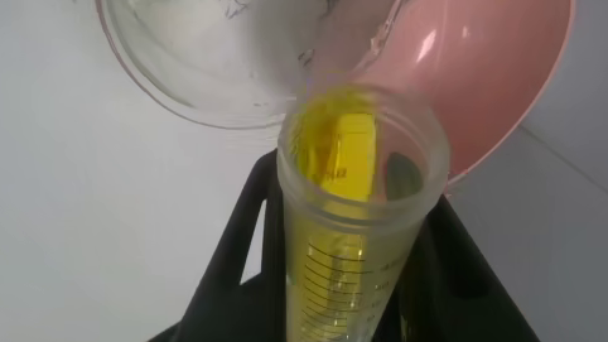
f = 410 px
**Check whether the surface at (119,135) lies at a greater depth than the surface at (8,23). Return a boolean.**
True

**Estimate how far from the lens the surface at (163,135) is.**
23.4 cm

**Can you tell me whether the surface at (46,145) or the surface at (170,154) is closer to the camera?**
The surface at (46,145)

